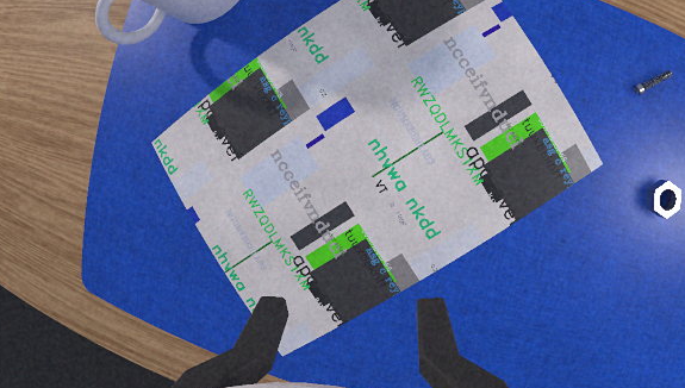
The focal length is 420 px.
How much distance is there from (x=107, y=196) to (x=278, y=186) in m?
0.174

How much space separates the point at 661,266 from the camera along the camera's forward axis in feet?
0.867

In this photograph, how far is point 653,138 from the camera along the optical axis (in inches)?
10.13

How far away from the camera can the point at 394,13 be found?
0.287 meters

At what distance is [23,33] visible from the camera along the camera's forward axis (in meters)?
0.366

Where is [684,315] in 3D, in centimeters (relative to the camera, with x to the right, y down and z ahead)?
(28.7, 10.8, 26.3)

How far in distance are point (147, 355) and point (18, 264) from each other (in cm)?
20.8

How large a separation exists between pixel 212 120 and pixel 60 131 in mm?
189

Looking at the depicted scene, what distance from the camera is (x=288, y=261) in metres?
0.321

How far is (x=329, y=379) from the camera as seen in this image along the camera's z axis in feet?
1.069

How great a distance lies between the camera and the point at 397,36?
28.9 cm

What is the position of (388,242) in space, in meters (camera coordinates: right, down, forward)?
(0.034, 0.035, 0.305)

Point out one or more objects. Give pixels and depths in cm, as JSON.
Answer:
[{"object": "bolt", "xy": [651, 82], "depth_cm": 24.7}, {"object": "nut", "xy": [671, 199], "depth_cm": 25.3}]

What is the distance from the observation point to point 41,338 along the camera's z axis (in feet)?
4.352

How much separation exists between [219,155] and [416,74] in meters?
0.163
